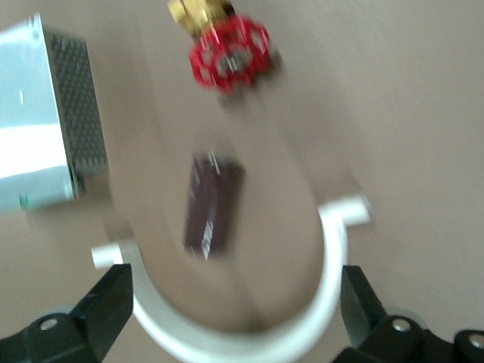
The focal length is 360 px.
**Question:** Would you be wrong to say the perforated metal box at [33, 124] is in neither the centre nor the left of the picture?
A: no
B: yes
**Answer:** B

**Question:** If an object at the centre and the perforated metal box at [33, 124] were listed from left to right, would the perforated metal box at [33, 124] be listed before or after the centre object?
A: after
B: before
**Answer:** B

